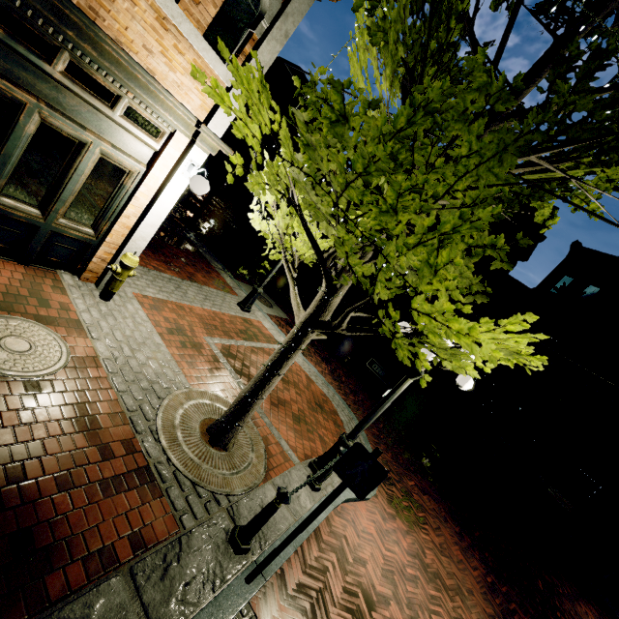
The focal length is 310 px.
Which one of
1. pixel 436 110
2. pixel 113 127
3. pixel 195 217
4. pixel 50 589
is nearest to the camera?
pixel 436 110

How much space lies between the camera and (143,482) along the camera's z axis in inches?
133

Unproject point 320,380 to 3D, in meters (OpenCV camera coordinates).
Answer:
(0.35, 2.25, 9.78)

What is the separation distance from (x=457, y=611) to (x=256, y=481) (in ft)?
14.7

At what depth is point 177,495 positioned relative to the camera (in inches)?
137

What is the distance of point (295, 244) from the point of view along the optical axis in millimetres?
5680

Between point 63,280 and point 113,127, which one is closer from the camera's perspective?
point 113,127

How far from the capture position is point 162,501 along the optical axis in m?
3.34

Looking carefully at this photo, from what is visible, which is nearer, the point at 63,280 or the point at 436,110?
the point at 436,110

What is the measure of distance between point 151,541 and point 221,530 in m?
0.80

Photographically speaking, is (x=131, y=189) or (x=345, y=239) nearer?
(x=345, y=239)

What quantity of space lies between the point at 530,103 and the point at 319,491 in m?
106

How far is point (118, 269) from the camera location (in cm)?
521

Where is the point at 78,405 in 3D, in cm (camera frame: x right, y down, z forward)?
(-266, 111, 357)

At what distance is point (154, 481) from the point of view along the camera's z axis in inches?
136

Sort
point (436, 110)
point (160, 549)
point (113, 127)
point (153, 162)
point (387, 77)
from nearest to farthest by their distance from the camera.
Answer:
1. point (436, 110)
2. point (160, 549)
3. point (387, 77)
4. point (113, 127)
5. point (153, 162)

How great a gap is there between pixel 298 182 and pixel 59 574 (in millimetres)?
3630

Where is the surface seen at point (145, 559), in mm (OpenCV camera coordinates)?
(-1480, 2258, 2795)

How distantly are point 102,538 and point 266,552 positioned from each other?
182 centimetres

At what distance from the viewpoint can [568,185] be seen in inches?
166

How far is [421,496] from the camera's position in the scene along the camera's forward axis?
8.20 m

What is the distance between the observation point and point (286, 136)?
10.5 ft

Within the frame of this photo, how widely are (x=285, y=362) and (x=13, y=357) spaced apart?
3.07m
